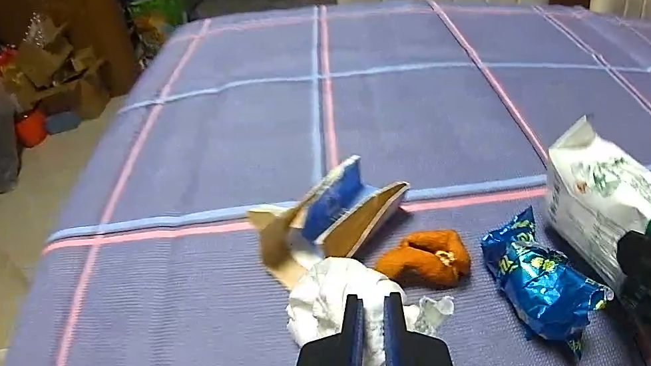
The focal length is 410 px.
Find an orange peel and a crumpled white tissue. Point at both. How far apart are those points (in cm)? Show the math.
Orange peel: pixel (429, 258), depth ≈ 19.4 cm
Crumpled white tissue: pixel (328, 298), depth ≈ 14.0 cm
Difference across the image ≈ 4.3 cm
Depth difference = 19.4 − 14.0 = 5.4 cm
Total distance = √(difference across the image² + depth difference²) = √(4.3² + 5.4²) = 6.9 cm
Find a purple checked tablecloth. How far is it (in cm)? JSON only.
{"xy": [406, 96], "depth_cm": 33.1}
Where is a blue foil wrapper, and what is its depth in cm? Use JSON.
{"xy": [541, 283], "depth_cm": 16.6}
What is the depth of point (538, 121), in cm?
30.7
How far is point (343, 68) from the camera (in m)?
0.371
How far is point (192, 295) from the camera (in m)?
0.200
